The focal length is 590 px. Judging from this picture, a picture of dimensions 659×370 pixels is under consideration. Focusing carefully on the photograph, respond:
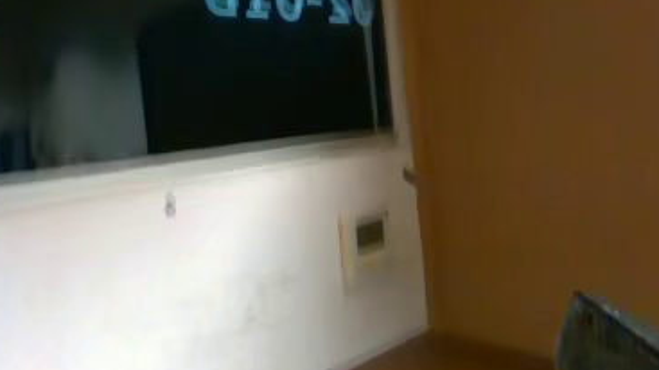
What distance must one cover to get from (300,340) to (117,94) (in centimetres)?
49.9

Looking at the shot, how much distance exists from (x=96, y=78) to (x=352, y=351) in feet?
2.146

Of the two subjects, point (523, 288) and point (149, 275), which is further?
point (523, 288)

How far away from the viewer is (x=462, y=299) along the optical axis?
1.136 meters

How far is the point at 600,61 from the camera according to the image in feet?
2.963

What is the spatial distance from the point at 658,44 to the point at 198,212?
2.186ft

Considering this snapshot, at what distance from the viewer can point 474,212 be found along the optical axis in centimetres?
108.7

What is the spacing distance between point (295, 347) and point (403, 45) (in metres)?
0.588

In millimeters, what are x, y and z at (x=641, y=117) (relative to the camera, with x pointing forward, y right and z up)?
(880, 428, 97)

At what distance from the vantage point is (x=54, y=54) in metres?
0.647

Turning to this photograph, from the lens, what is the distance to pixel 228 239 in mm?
852

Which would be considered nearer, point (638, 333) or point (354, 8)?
point (638, 333)

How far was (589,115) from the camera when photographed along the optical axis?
92.5cm

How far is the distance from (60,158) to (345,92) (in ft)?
1.764

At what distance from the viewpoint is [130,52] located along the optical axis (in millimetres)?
725

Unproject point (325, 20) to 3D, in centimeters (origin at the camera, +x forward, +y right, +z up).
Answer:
(100.6, -0.8, 28.6)

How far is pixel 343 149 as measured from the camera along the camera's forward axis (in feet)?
3.407

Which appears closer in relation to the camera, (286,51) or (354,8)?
(286,51)

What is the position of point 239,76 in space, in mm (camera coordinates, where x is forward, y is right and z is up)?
(863, -136, 164)

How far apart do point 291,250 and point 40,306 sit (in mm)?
409

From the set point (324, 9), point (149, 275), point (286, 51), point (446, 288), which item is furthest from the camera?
point (446, 288)

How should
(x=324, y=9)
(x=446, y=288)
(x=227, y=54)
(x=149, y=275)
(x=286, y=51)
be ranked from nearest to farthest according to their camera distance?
(x=149, y=275) < (x=227, y=54) < (x=286, y=51) < (x=324, y=9) < (x=446, y=288)

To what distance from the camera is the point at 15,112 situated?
615 mm
